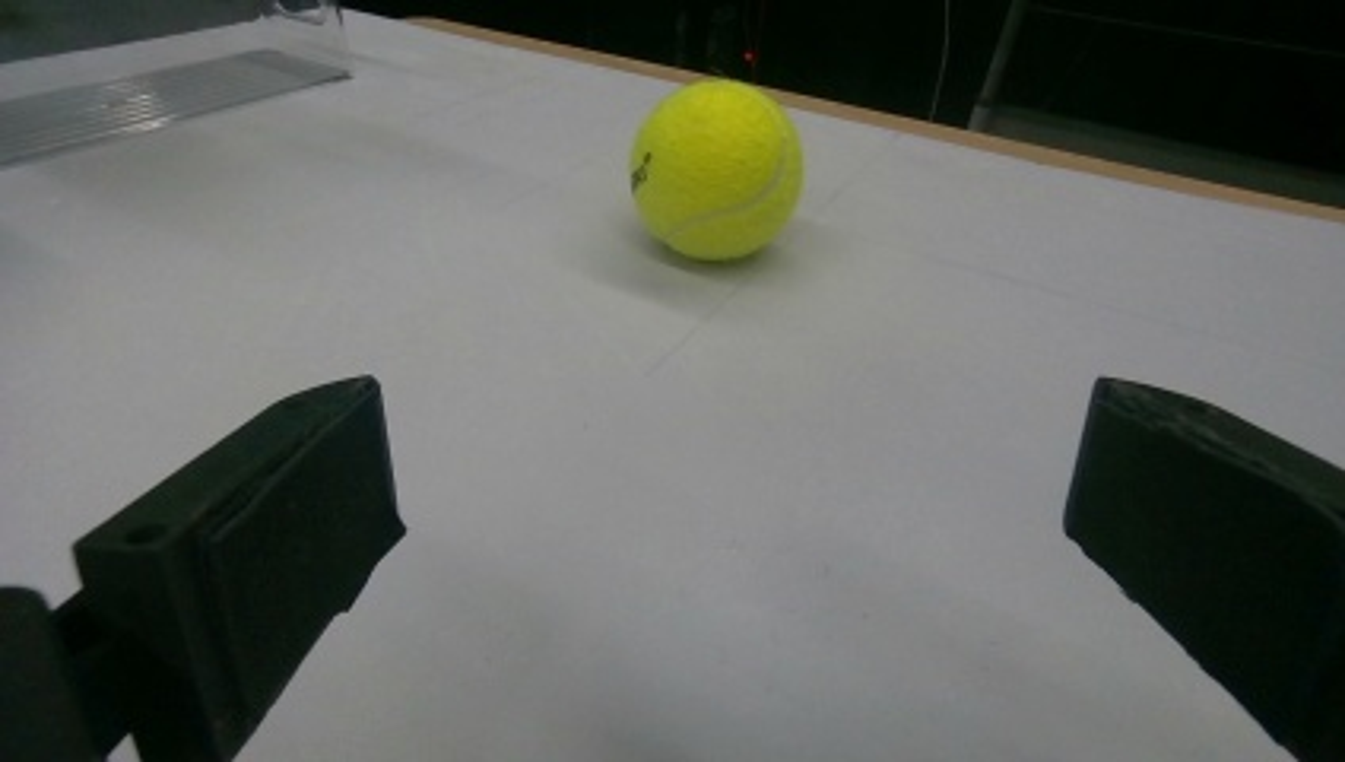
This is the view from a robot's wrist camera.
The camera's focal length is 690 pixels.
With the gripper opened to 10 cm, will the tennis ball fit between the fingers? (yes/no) yes
